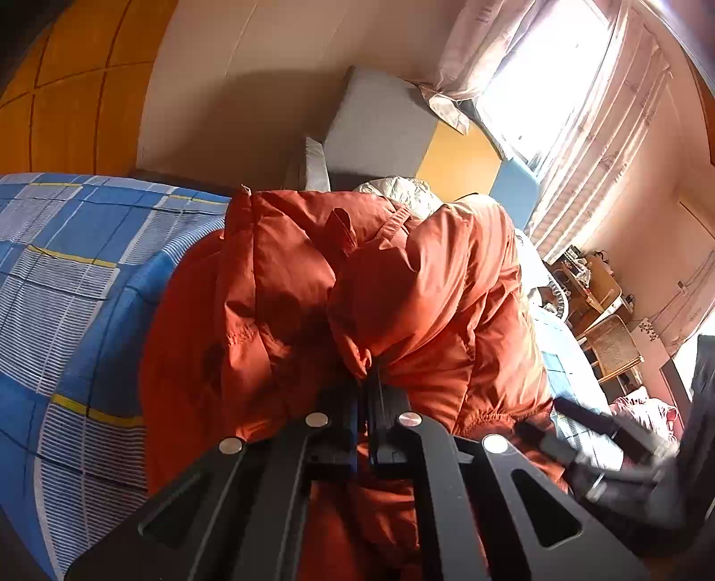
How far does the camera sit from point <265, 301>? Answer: 12.3 cm.
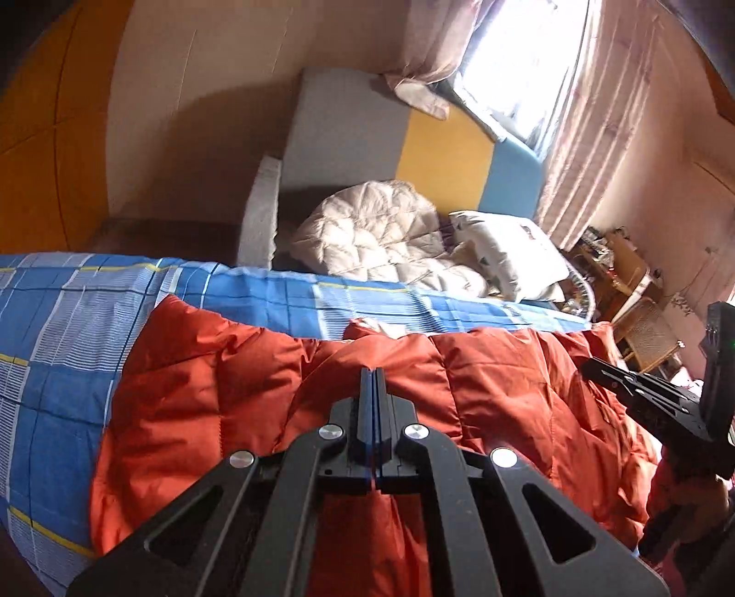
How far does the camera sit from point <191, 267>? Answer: 28.1 cm.
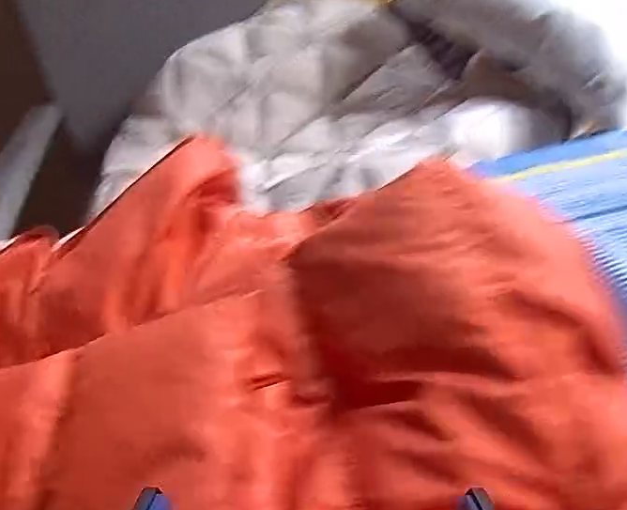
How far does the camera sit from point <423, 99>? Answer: 67.4 cm.
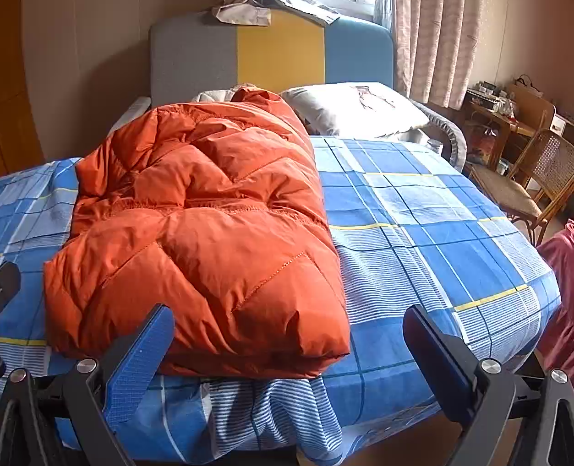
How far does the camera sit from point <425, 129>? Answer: 101.3 cm.
